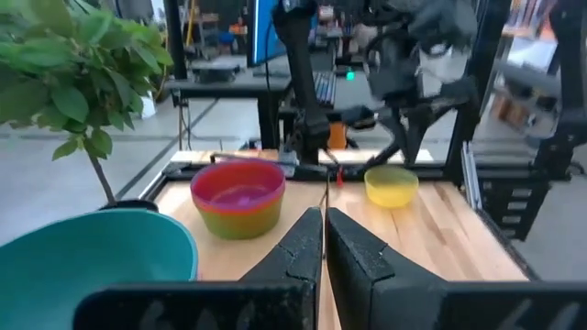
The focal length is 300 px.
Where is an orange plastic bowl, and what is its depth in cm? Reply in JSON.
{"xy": [239, 186], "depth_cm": 42.9}
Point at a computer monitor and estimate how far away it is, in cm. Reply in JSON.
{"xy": [261, 53], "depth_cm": 94.2}
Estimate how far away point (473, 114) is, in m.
0.657
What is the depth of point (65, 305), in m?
0.233
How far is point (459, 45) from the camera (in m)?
0.376
